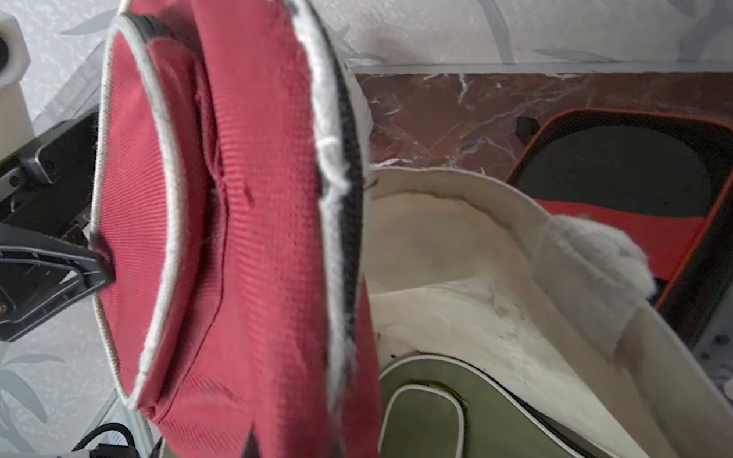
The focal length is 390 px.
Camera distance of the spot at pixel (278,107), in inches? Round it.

3

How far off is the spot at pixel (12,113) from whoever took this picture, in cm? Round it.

17

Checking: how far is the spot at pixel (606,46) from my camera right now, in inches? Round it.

21

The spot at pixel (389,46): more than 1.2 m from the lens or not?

nope

